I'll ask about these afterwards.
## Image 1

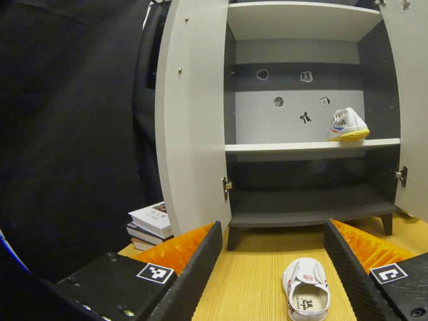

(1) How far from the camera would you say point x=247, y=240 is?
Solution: 55.2 cm.
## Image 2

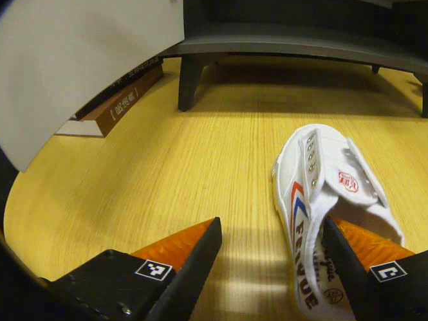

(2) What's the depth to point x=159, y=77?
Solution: 41.9 cm.
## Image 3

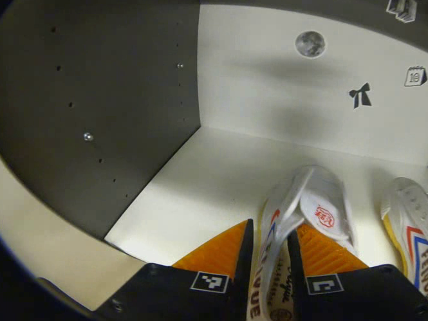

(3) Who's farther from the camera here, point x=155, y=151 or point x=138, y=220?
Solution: Point x=155, y=151.
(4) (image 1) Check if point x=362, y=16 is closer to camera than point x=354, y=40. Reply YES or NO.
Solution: YES.
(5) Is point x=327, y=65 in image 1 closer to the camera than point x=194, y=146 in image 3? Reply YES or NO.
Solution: NO.
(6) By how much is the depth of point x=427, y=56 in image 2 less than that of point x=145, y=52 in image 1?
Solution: 76.9 cm.
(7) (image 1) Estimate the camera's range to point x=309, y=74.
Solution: 58.8 cm.
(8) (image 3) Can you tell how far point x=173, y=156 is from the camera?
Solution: 28.5 cm.
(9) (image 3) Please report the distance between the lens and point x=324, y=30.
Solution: 15.8 cm.
